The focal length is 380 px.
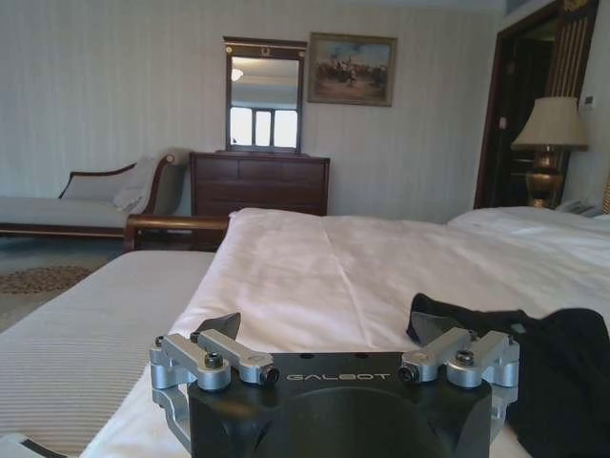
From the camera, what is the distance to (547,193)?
8.015 feet

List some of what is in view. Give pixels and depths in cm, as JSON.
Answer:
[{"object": "black clothes", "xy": [562, 373], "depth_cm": 40.1}]

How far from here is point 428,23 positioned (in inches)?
135.13

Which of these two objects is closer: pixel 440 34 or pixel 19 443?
pixel 19 443

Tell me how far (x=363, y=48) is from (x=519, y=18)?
1.31 metres

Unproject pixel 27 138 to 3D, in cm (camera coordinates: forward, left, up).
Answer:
(335.7, 251.0, 85.3)

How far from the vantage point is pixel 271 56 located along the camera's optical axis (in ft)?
10.96

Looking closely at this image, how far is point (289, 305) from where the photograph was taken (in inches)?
25.43

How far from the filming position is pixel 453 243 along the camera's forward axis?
1189 millimetres

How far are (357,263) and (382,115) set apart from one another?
297.0cm

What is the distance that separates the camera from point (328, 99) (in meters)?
3.49

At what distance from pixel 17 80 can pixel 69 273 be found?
196.5 cm

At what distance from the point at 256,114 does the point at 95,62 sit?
1.47 meters

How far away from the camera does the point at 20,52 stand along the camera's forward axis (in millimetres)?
3223

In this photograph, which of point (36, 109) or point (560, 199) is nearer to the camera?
point (560, 199)

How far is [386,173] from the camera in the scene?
367.5 cm

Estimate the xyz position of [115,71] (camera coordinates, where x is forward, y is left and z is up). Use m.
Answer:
(3.307, 1.686, 1.439)

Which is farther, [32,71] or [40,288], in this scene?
[32,71]
